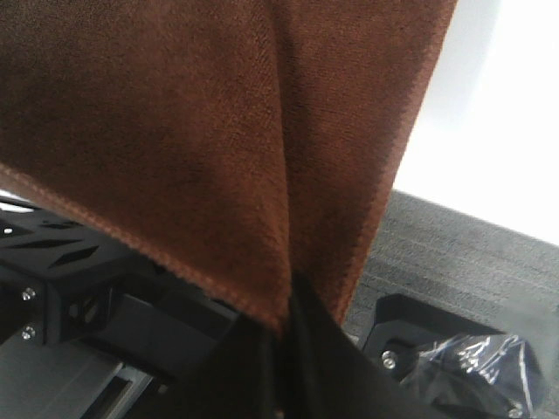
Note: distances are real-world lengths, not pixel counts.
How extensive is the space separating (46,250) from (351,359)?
35.3 cm

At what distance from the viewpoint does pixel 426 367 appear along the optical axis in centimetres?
25.4

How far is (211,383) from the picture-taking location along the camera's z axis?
0.069 m

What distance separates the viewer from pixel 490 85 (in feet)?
0.719

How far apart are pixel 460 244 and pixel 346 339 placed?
1036mm

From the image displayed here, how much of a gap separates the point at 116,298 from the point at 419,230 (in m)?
0.807

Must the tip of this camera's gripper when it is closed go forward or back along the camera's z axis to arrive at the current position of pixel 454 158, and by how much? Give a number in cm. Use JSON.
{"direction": "forward", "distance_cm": 11.6}

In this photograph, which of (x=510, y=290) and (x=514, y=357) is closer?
(x=514, y=357)

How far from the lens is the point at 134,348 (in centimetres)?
39.1

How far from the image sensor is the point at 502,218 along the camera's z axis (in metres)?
0.243

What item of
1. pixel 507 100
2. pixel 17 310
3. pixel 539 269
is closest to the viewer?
pixel 507 100

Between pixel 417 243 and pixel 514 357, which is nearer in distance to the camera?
pixel 514 357

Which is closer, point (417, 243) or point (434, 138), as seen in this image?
point (434, 138)

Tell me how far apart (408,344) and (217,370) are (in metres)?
0.199

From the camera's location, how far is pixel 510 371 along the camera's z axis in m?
0.231

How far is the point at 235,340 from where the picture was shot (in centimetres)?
8.3

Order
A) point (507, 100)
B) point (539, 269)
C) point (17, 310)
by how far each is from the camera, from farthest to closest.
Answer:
1. point (539, 269)
2. point (17, 310)
3. point (507, 100)

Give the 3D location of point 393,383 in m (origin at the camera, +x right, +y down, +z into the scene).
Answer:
(0.018, 0.030, 0.070)

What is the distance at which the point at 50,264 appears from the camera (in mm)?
338

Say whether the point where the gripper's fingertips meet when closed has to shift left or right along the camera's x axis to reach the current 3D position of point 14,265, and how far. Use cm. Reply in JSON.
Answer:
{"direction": "left", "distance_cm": 19.3}

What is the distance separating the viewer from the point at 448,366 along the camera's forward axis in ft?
0.777

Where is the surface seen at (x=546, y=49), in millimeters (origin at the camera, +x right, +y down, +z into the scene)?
(126, -68, 208)

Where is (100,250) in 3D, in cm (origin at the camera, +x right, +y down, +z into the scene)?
(-16.4, 5.1, 40.5)

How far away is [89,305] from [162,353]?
2.95 inches

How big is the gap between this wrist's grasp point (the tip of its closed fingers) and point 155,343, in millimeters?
298

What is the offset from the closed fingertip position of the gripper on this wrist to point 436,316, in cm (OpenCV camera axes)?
(8.9, 3.8, 13.1)

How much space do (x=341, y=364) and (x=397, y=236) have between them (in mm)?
1022
